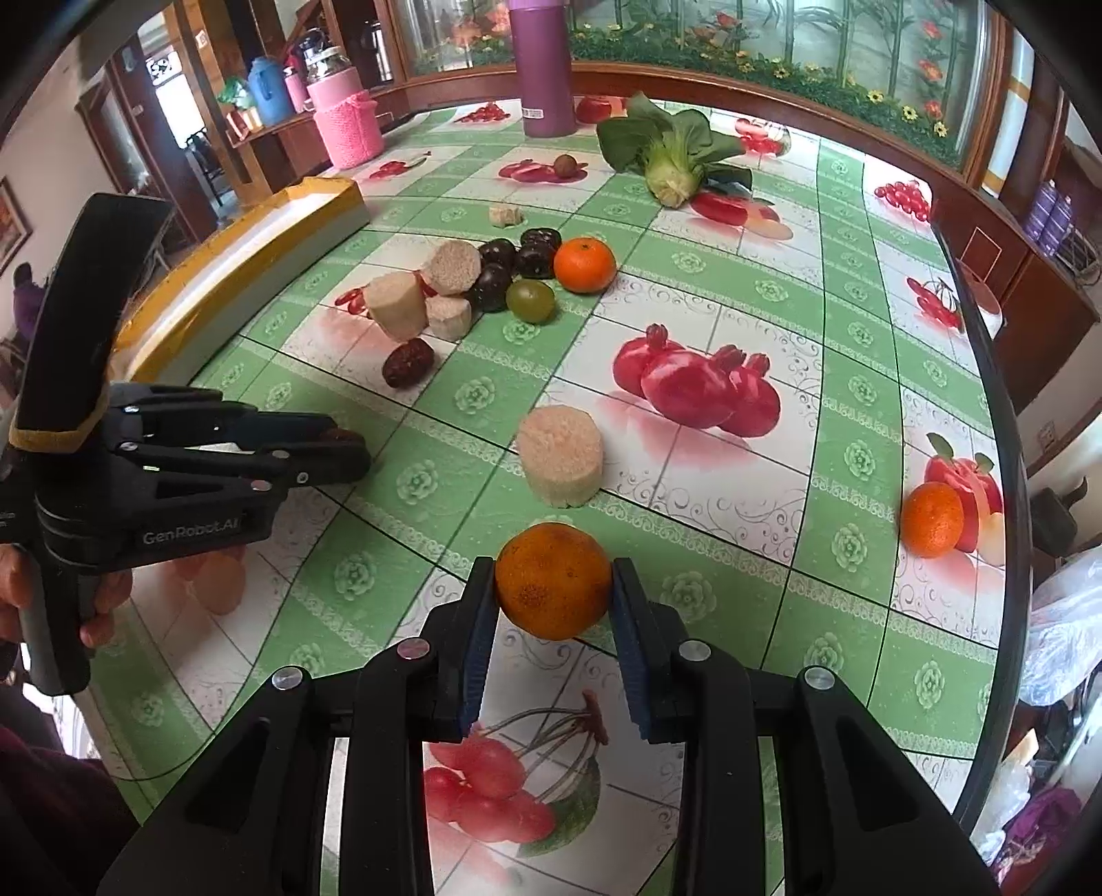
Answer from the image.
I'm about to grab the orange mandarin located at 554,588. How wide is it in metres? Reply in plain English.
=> The breadth of the orange mandarin located at 554,588 is about 0.029 m.
